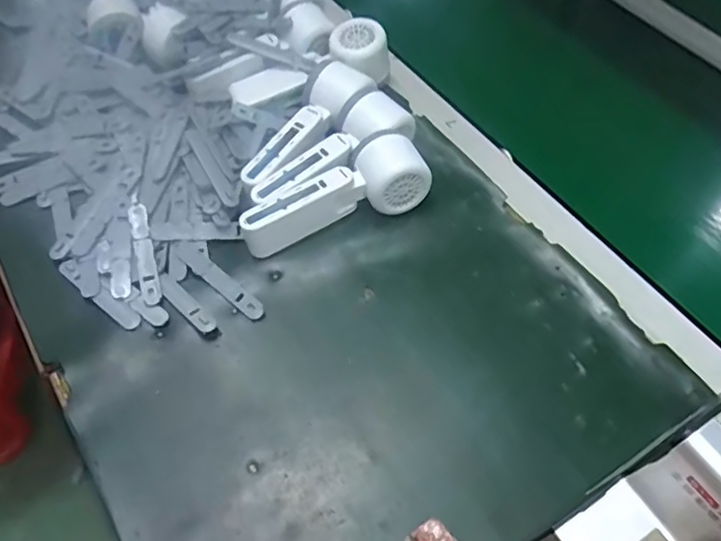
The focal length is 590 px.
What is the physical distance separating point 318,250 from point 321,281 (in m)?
0.03

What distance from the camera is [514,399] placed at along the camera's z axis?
44.7 cm

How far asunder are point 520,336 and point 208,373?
0.809 feet

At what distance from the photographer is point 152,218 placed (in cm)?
49.6

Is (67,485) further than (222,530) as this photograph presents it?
Yes

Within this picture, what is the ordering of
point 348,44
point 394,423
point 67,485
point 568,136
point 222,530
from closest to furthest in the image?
point 222,530 → point 394,423 → point 348,44 → point 67,485 → point 568,136

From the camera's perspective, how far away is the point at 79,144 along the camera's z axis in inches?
21.39

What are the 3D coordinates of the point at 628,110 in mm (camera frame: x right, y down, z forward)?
(683, -409, 1497)

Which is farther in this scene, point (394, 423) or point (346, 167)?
point (346, 167)

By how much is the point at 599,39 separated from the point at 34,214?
1.27 meters

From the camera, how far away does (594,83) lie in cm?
144.0

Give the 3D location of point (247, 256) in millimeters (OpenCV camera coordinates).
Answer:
(-96, -12, 500)

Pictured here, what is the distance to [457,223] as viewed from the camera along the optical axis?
0.52m

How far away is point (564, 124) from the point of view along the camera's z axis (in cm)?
152.6

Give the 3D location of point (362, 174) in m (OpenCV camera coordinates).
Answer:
(0.002, -0.082, 0.502)

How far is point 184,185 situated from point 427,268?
223 mm

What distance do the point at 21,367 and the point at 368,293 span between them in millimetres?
805

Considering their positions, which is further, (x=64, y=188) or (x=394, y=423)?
(x=64, y=188)

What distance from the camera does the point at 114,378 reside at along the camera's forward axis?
429 millimetres

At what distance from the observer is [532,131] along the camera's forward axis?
1.55 metres

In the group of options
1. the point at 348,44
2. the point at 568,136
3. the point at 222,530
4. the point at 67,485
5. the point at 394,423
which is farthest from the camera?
the point at 568,136

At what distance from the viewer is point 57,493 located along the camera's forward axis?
112.1 centimetres

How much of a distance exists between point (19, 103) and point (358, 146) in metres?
0.35
